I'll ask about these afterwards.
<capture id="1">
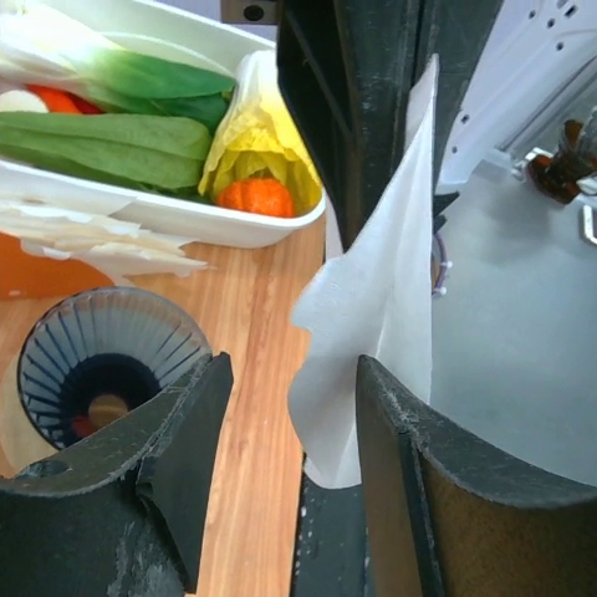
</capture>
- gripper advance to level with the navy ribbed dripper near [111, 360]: 0.10m
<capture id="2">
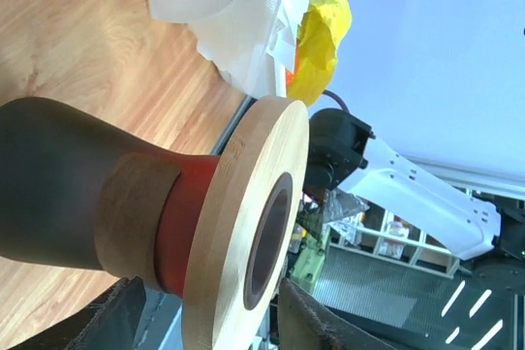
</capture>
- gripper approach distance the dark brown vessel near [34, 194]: 0.05m
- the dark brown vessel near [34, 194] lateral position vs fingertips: left 0.08m
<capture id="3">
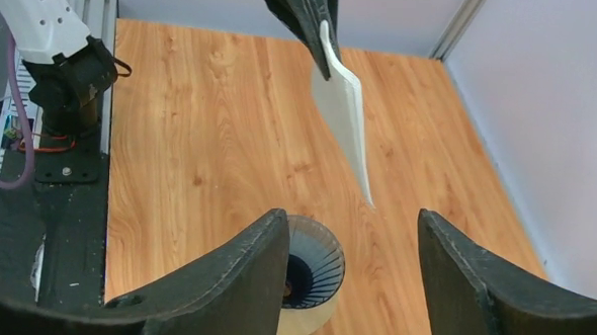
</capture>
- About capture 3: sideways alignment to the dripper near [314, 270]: left 0.04m
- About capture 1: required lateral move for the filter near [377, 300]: right
